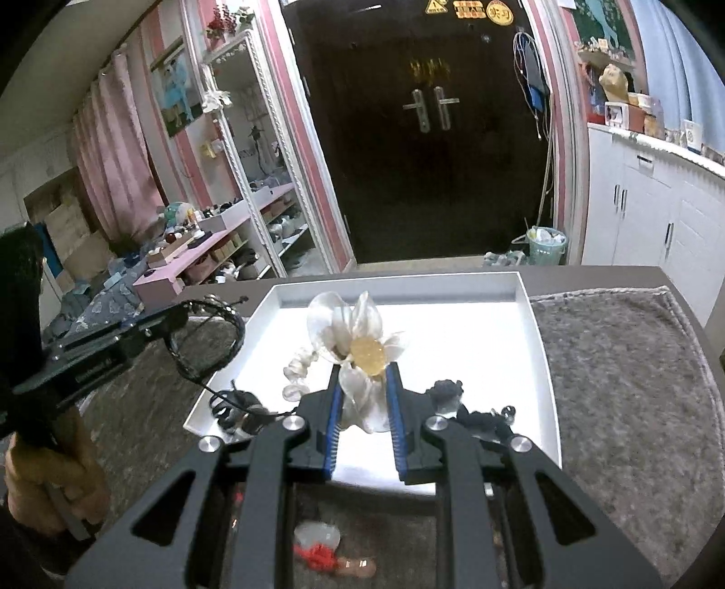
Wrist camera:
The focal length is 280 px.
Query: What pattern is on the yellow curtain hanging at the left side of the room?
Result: The curtain at the left is pink, not yellow.
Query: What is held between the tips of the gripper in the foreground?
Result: A pale fabric flower hair tie
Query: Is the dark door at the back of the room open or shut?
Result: The dark door is shut.
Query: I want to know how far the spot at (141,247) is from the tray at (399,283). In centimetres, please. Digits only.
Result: 292.5
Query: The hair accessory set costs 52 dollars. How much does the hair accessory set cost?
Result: The hair accessory set costs 52 dollars.
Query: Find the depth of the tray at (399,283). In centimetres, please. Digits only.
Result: 34.4
